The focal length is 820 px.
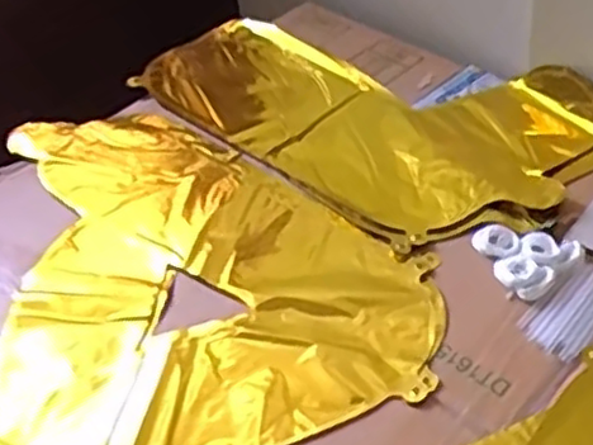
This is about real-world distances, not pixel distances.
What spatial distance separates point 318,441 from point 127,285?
7.42 inches

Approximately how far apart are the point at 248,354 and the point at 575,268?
23.6 centimetres

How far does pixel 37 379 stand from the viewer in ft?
1.864

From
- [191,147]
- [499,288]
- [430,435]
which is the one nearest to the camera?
[430,435]

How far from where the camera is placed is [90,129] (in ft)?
2.528

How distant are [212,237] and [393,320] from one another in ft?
0.524

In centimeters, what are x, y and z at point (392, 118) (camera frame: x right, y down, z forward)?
(8.5, -9.2, 72.1)

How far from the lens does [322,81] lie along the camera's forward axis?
77.6cm

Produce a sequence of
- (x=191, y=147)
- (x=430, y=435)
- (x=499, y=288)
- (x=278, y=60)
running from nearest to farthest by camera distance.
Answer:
(x=430, y=435) → (x=499, y=288) → (x=191, y=147) → (x=278, y=60)

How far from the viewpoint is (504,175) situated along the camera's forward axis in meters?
0.645

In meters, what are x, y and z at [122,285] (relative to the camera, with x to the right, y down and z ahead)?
(-0.120, 0.044, 0.612)

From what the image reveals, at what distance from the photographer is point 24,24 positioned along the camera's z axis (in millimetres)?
1075

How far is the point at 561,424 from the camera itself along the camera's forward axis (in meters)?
0.482

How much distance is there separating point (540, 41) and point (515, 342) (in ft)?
0.978

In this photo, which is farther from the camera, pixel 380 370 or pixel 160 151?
pixel 160 151

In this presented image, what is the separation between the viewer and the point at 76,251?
63.7 cm

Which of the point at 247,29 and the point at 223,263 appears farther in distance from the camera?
the point at 247,29

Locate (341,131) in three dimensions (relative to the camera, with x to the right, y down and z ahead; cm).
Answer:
(4.0, -7.9, 71.3)

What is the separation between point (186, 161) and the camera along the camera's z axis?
70.8 centimetres

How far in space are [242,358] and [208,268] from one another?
85 mm

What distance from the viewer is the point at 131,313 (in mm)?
591

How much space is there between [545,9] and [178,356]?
410 mm

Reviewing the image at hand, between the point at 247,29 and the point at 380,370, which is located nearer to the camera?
the point at 380,370
